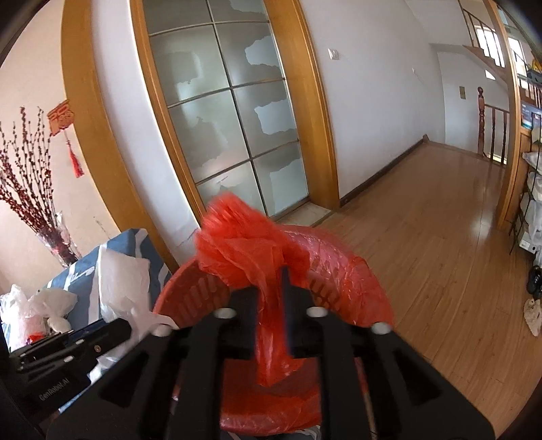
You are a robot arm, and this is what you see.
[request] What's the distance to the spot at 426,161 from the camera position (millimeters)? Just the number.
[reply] 2090
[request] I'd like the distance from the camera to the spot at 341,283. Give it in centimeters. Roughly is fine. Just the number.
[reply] 26
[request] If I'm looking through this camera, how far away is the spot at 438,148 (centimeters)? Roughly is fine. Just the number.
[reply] 240
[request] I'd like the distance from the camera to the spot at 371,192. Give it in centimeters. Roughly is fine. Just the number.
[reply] 177
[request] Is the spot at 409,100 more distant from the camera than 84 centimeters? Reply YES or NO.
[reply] YES
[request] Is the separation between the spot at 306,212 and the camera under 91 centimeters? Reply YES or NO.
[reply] NO
